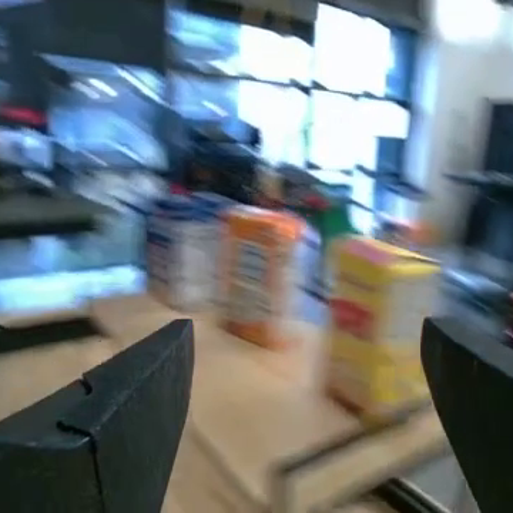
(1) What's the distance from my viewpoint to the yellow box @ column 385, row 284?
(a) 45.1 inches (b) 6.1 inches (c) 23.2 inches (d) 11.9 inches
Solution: d
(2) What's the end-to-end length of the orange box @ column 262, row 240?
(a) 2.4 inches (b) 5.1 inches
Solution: b
